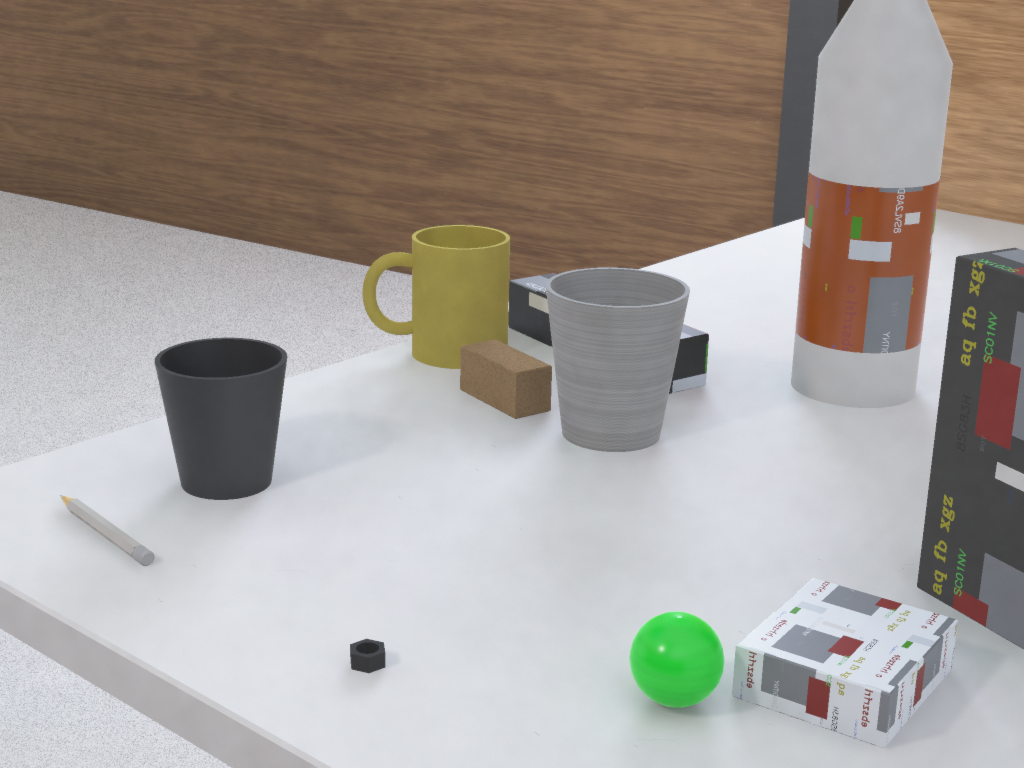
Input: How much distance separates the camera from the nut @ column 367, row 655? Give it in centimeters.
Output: 73.9
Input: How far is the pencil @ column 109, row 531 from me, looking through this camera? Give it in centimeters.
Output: 86.3
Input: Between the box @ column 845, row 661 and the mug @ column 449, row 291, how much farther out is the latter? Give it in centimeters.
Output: 43.0
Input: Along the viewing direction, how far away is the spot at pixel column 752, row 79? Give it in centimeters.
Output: 385.3
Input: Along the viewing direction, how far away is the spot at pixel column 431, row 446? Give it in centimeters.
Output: 101.0
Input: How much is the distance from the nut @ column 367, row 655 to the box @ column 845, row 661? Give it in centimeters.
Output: 21.9
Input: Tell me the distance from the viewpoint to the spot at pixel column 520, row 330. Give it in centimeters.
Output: 123.6
